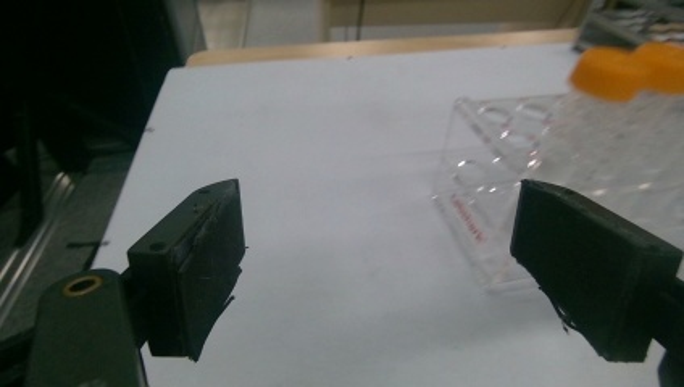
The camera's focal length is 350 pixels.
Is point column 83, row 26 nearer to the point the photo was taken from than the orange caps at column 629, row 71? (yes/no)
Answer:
No.
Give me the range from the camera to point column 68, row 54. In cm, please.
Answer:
109.8 centimetres.
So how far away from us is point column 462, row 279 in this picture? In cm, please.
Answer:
19.1 centimetres.
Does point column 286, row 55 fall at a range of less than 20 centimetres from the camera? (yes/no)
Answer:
No.
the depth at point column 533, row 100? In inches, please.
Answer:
7.8 inches.
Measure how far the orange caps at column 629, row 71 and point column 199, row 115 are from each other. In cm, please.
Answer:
29.7 centimetres.
